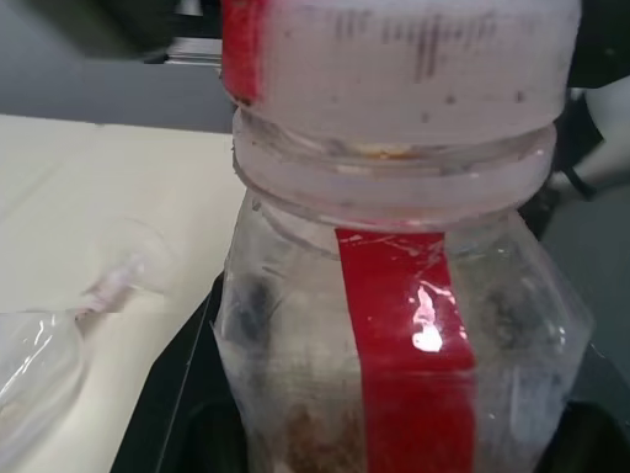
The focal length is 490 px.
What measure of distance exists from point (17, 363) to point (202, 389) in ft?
1.050

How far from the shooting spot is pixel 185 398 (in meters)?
0.061

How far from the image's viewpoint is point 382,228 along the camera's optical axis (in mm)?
58

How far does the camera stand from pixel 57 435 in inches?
11.22

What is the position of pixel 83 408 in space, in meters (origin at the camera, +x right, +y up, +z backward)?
(-0.141, -0.105, -0.300)

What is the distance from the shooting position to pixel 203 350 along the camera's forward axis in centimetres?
6.7

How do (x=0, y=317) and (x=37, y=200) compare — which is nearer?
(x=0, y=317)

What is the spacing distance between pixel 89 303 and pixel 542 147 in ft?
1.209

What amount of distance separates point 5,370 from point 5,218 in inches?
7.69

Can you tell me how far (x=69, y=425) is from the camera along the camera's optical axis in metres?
0.290

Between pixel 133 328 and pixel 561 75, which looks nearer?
pixel 561 75

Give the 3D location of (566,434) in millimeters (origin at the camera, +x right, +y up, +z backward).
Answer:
(32, -25, -61)

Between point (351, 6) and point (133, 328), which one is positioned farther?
point (133, 328)

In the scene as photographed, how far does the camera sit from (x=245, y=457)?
6.3 centimetres

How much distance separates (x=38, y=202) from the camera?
0.480 metres

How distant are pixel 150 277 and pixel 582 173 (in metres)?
0.315

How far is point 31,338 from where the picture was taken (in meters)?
0.336
